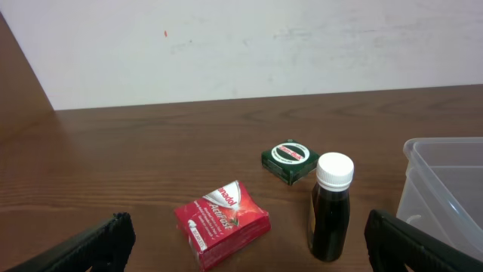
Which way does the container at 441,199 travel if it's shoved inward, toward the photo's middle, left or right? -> Left.
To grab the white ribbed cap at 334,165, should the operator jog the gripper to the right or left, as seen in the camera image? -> Right.
